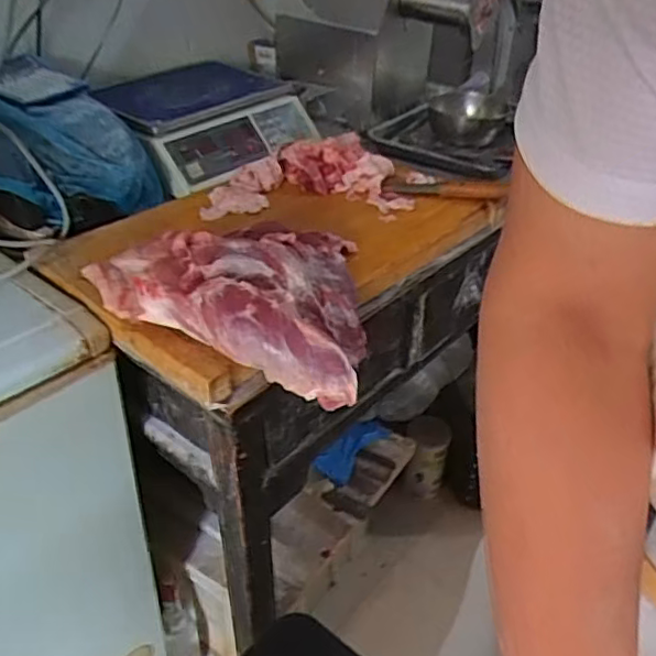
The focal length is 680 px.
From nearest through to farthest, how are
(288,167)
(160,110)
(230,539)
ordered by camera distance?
(230,539) → (288,167) → (160,110)

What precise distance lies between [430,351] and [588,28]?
893 millimetres

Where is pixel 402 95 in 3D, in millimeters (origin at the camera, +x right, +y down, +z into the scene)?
(181, -567, 1644)

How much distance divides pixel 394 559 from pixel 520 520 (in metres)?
1.401

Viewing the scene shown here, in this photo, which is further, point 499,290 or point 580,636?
point 499,290

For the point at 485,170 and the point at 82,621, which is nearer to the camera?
the point at 82,621

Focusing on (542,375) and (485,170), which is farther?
(485,170)

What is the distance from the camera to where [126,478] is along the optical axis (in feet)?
3.066

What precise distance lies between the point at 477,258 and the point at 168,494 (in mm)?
697

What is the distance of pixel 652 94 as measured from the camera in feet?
0.777

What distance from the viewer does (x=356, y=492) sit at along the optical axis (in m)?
1.345

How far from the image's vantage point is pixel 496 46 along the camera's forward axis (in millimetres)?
2279

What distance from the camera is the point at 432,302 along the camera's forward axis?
106.2 cm

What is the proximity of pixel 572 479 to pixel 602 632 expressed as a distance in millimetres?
67

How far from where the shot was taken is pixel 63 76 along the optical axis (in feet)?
3.407

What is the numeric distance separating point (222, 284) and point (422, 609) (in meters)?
1.017

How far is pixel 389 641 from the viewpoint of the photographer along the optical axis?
1.378 metres

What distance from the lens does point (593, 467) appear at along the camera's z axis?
31.4 cm

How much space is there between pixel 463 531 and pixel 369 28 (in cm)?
122.5

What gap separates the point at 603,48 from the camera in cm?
24.7

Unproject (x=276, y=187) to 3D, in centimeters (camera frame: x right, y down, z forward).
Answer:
(-8.4, -22.9, 110.2)

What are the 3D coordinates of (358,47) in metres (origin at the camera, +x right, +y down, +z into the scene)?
(0.066, -0.614, 1.480)

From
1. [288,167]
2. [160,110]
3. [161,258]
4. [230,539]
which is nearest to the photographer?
[161,258]
